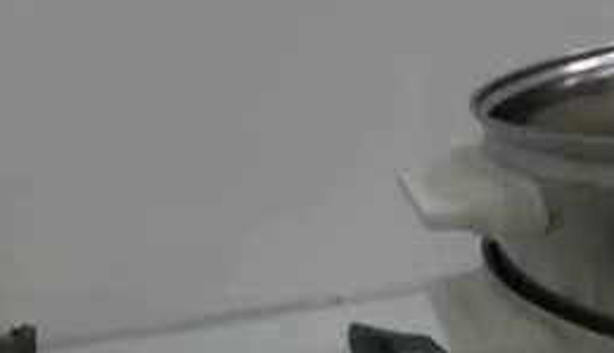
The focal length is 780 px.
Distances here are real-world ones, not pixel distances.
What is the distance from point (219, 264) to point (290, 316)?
79 millimetres

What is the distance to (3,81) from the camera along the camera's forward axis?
64.6cm

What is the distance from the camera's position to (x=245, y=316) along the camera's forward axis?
28.65 inches

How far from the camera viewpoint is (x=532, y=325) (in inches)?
13.08

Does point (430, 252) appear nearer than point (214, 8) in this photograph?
No

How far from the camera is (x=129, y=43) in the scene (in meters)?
0.653

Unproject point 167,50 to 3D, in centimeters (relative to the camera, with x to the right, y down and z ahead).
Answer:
(-12.1, -10.8, 65.9)

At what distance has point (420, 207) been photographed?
33.4 centimetres

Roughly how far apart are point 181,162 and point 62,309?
0.596 feet

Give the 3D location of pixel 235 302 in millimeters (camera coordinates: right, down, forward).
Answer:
(-69, 116, 726)

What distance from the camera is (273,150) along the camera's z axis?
69.4 centimetres

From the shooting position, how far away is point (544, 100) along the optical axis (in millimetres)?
453

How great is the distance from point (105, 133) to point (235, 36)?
142mm

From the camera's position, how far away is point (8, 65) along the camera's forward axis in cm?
64.3

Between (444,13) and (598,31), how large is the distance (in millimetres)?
128

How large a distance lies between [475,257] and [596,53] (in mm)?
301

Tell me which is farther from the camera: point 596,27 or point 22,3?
point 596,27

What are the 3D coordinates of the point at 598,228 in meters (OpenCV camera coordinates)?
(0.098, 0.018, 0.294)

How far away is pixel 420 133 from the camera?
706 mm

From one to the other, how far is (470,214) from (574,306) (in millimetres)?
49
